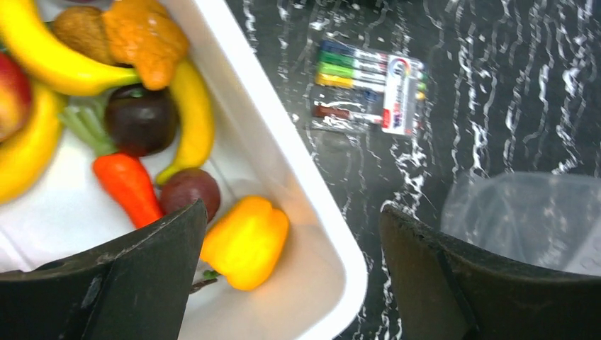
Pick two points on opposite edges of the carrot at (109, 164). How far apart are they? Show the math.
Real span ≈ 3.2 cm
Edges: (94, 174), (126, 155)
Apparent span = √((126 − 94)² + (174 − 155)²) = 37 px
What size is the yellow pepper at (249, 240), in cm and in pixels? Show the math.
Real span ≈ 7.7 cm
Edges: (221, 273), (278, 209)
Apparent span = √((278 − 221)² + (273 − 209)²) = 86 px
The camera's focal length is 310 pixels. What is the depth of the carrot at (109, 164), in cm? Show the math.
Distance = focal length × real span / apparent span = 310 × 3.2 / 37 = 26.8 cm
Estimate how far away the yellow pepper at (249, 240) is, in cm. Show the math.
Distance = focal length × real span / apparent span = 310 × 7.7 / 86 = 27.8 cm
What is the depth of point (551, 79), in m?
0.446
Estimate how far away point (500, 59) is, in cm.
41.9
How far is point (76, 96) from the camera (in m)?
0.270
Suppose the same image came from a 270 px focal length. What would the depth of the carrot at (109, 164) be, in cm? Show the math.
Distance = focal length × real span / apparent span = 270 × 3.2 / 37 = 23.4 cm
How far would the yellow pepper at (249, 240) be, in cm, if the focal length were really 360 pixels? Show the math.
Distance = focal length × real span / apparent span = 360 × 7.7 / 86 = 32.2 cm
